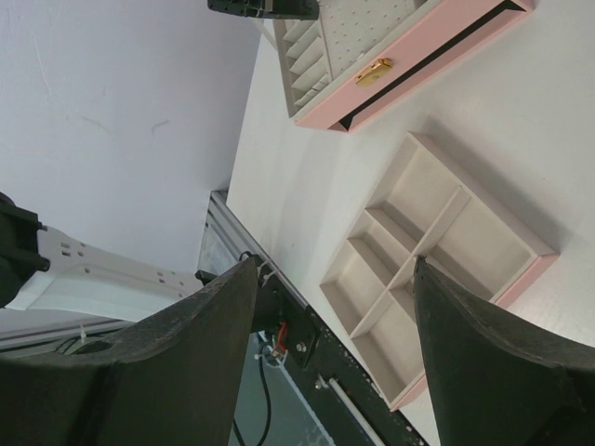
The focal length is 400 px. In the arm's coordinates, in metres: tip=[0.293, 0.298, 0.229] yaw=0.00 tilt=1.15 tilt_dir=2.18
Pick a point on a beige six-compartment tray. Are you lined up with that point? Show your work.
Beige six-compartment tray: at (431, 216)
Spot straight below the gripper: (575, 237)
Error right in the image ≈ -0.125 m
Error up in the image ≈ 0.012 m
Image right, in the arm's axes = (cos(yaw), sin(yaw)) = (cos(0.00), sin(0.00)) = (1.000, 0.000)
Image up, in the arm's axes = (-sin(yaw), cos(yaw)) = (0.000, 1.000)
Move = error right × image right + error up × image up = -0.125 × (1.000, 0.000) + 0.012 × (0.000, 1.000) = (-0.125, 0.012) m
New position = tip + move = (0.293, 0.298) + (-0.125, 0.012) = (0.168, 0.310) m
Length of the move = √((-0.125)² + 0.012²) = 0.126 m
Lined up (within 0.02 m)? 0.126 ≥ 0.02, so no
